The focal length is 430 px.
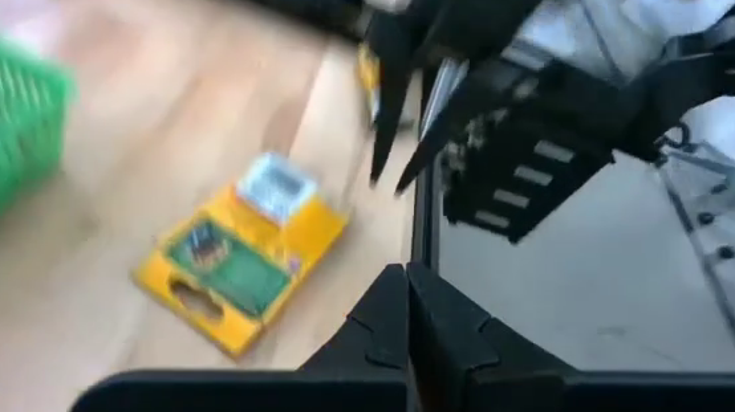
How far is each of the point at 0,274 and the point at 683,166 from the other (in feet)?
9.208

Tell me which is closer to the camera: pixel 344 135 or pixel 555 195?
pixel 344 135

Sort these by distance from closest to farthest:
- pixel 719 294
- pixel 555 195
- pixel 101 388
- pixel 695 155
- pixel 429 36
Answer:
pixel 101 388, pixel 429 36, pixel 555 195, pixel 719 294, pixel 695 155

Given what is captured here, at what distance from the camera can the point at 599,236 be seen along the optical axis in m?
1.700

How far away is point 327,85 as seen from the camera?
0.362m

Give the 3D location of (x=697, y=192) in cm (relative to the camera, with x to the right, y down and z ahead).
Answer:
(168.4, -6.8, 217.2)

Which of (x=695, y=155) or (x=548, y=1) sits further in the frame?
(x=695, y=155)

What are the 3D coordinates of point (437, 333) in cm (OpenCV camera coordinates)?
(1.2, 2.2, 7.4)

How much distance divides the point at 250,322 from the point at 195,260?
0.045m

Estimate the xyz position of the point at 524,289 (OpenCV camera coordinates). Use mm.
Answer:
(514, 273, 1403)

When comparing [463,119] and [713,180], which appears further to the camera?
[713,180]

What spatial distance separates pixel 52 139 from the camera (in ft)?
0.735

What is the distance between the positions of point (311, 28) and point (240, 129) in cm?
15.7

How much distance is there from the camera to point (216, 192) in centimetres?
26.7

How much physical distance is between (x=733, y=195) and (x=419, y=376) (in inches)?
112.09

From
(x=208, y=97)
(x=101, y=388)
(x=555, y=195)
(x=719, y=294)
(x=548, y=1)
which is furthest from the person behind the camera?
(x=719, y=294)

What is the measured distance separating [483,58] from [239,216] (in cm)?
16.2

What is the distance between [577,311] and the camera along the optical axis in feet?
4.672

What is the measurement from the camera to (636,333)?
1.459m

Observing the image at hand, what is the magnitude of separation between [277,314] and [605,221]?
6.097ft

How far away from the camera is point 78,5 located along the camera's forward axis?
320mm

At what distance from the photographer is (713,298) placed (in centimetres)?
171.6

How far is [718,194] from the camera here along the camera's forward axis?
221.4 cm
